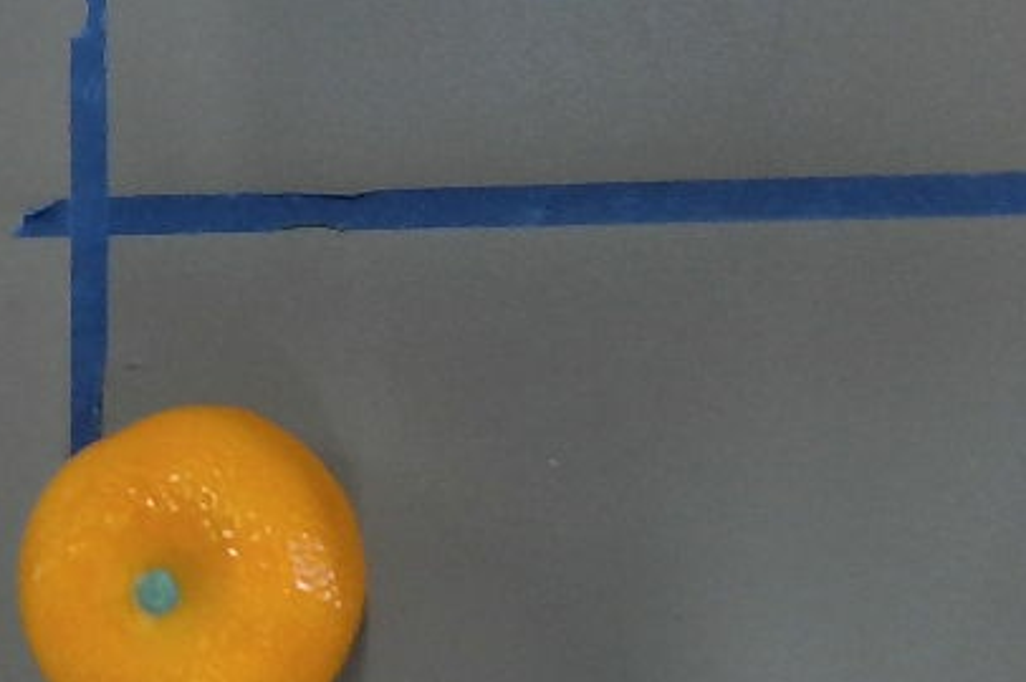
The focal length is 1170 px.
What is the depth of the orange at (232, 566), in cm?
24.8
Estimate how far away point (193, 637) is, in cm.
23.5
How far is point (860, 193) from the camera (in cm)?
27.0
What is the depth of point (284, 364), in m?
0.287
